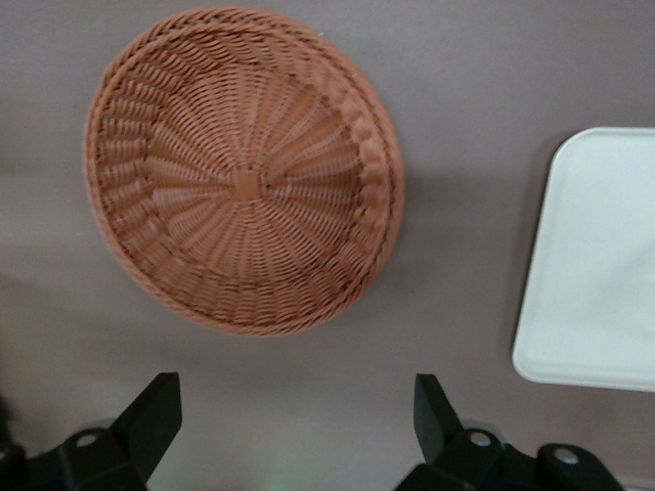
What is the distance between the camera and the spot at (98, 390)? Use inches. Answer: About 21.0 inches
Is the spot at (363, 438) more in the foreground than the spot at (535, 275)? Answer: Nope
I want to know how far the spot at (7, 335) is from the camera. Use inches. Answer: About 20.4 inches
